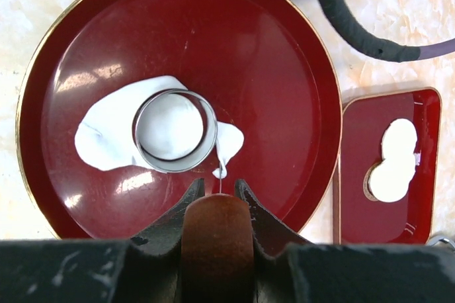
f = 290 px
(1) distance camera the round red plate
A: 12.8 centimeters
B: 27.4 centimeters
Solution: B
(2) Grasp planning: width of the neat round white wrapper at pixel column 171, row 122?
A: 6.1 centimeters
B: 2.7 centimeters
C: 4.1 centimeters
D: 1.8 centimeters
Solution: A
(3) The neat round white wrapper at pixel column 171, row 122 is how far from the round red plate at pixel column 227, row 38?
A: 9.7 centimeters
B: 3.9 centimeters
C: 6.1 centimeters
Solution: A
